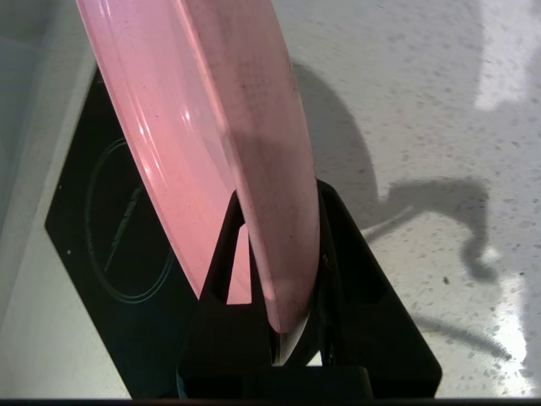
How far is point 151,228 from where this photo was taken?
0.38m

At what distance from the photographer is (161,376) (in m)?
0.38

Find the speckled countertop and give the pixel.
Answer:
[453, 112]

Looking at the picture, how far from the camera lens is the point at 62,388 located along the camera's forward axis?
1.699 ft

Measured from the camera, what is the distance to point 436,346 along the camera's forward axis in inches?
9.04

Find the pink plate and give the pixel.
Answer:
[205,112]

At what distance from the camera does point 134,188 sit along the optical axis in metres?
0.40

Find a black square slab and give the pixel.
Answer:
[115, 237]
